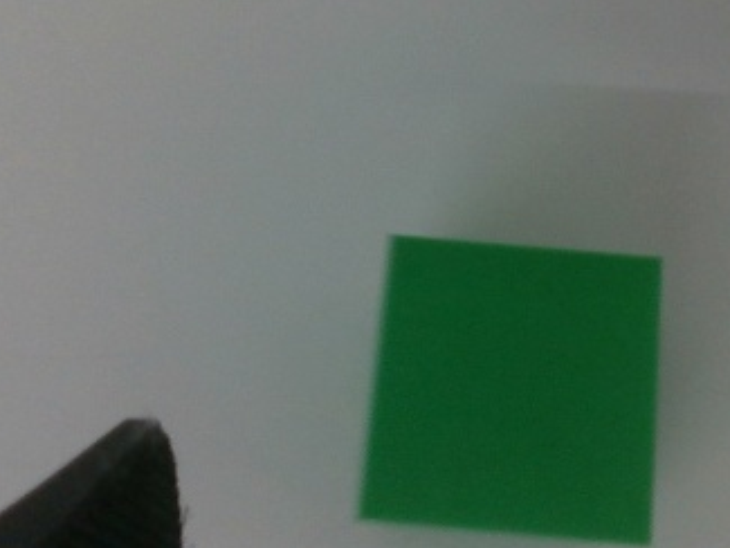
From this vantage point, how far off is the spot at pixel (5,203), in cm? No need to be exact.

24

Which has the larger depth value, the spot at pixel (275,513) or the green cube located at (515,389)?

spot at pixel (275,513)

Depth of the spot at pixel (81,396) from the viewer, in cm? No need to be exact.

23

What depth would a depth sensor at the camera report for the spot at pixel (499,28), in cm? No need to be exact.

25

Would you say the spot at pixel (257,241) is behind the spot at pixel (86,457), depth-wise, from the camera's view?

yes

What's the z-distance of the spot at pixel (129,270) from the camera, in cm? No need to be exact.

23

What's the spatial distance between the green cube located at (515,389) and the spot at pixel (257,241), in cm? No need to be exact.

8

